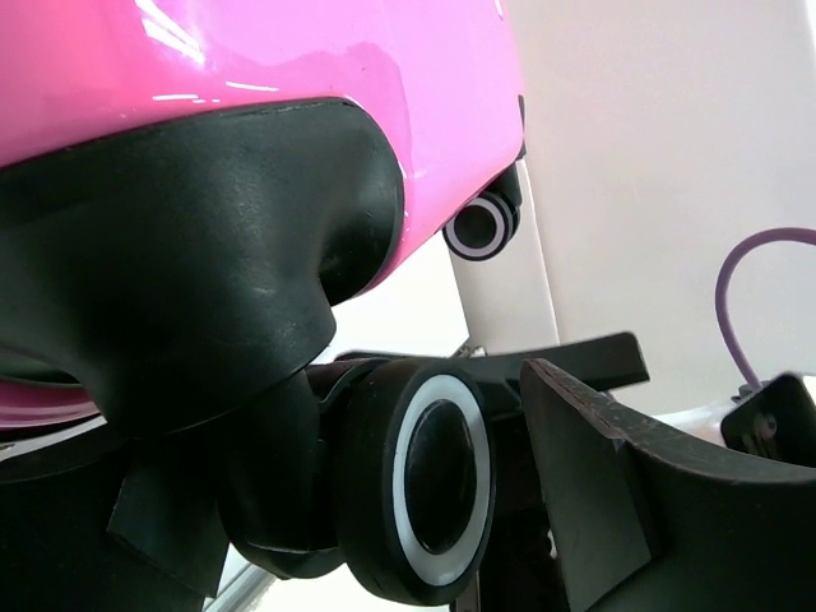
**Find the left/right offset of the white-ringed wheel relative to the tips of the gripper. No need to be exact.**
Right: 1 centimetre

**How far away does the black corner housing sit from the point where this was shot? No need to be exact.**
6 centimetres

**What's the horizontal offset of the black corner housing from the tool tip in this view? No need to be exact.**
Left: 2 centimetres

